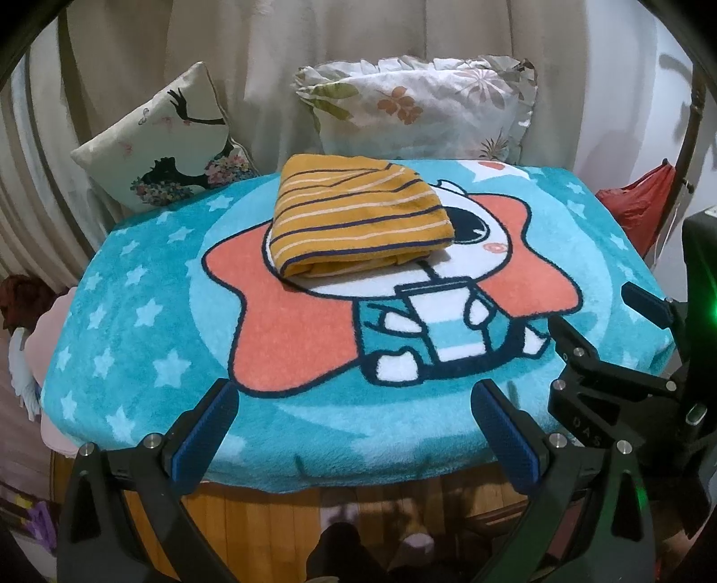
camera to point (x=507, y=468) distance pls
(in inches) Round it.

roughly 3 in

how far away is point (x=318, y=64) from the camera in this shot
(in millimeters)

roughly 347 mm

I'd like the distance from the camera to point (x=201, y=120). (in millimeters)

roughly 350 mm

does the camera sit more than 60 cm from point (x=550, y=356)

no

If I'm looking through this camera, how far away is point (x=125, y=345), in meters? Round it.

roughly 0.28 m

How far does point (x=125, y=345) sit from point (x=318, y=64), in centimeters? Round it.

roughly 54 cm

